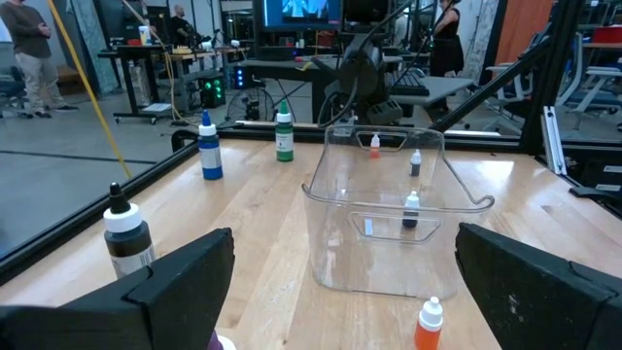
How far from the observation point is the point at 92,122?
151.98 inches

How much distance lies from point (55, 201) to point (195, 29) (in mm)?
2640

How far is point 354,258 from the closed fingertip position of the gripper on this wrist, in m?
0.182

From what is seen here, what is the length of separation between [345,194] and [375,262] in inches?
8.64

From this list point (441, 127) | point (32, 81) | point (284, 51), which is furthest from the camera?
point (32, 81)

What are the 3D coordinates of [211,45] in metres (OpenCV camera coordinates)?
(-1.326, -1.721, 4.055)

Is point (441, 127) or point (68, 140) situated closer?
point (441, 127)

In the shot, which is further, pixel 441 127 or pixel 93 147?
pixel 93 147

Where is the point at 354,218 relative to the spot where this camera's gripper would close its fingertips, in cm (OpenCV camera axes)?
(2.3, 1.4, 15.0)

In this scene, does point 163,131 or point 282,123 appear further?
point 163,131

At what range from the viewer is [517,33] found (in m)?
3.600

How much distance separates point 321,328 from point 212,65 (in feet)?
15.444

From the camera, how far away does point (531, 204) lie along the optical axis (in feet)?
1.526

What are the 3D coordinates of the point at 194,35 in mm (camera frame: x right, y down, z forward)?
(-1423, -1707, 3743)

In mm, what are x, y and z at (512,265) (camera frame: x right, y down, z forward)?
(50, 22, 79)

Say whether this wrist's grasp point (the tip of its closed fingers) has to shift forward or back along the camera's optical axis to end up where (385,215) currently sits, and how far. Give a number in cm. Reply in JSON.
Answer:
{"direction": "forward", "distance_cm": 14.0}

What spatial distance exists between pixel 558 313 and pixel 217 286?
83mm

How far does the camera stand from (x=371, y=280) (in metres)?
0.289

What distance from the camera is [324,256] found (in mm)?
291

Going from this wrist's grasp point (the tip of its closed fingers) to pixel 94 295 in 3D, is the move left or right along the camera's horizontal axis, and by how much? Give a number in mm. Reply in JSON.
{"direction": "left", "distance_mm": 54}

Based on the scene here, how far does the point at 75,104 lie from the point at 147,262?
214.80 inches

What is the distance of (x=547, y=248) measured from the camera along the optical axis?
0.368 metres

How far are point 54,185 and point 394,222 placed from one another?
9.371 ft

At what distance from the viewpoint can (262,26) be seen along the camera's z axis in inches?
44.78

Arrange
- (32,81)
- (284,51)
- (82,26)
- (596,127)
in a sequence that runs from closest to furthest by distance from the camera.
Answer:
(284,51)
(596,127)
(32,81)
(82,26)

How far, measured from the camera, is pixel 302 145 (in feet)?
2.326

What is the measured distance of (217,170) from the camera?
540 millimetres
